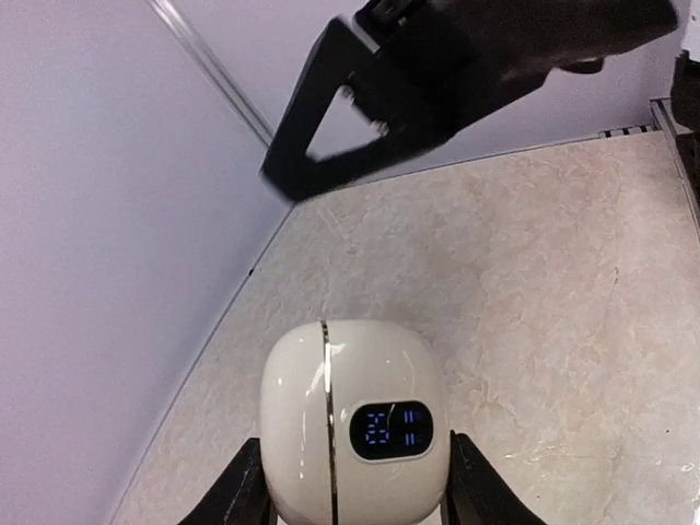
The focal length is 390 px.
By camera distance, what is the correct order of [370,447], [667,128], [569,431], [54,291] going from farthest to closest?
[54,291]
[667,128]
[569,431]
[370,447]

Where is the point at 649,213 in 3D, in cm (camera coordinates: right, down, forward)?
(32.6, -5.4, 33.4)

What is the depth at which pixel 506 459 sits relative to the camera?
0.882 ft

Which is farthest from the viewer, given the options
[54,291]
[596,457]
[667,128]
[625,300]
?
[54,291]

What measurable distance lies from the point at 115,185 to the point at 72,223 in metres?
0.10

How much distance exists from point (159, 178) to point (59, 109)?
226 mm

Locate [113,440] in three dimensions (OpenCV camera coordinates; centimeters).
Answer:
(-39.7, 29.5, 51.4)

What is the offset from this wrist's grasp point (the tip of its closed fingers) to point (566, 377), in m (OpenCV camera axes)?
(0.183, 0.048, 0.193)

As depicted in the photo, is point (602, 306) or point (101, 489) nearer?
point (602, 306)

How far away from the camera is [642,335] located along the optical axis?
0.869ft

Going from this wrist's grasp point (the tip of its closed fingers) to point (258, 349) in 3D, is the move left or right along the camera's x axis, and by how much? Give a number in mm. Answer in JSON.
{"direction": "left", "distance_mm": 137}

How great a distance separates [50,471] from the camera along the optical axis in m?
0.42

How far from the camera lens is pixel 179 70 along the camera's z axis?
0.65m

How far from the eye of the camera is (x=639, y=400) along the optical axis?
233 mm

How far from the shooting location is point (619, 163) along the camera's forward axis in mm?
401

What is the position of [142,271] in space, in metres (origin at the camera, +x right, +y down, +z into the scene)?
(-0.355, 0.014, 0.594)

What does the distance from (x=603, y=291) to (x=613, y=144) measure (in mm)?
249

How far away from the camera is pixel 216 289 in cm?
70.8

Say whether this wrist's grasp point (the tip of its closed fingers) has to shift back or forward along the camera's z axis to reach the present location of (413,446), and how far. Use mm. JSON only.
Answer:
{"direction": "back", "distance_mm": 18}

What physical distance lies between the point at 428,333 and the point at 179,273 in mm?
463

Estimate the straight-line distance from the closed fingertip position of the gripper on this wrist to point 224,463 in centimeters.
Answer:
41.9

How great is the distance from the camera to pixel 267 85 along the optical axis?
71.2 centimetres

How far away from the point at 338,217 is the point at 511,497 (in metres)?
0.64

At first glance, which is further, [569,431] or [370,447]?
[569,431]

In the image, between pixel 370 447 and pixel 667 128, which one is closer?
pixel 370 447

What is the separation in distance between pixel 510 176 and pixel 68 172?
2.225ft

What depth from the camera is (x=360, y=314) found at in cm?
48.5
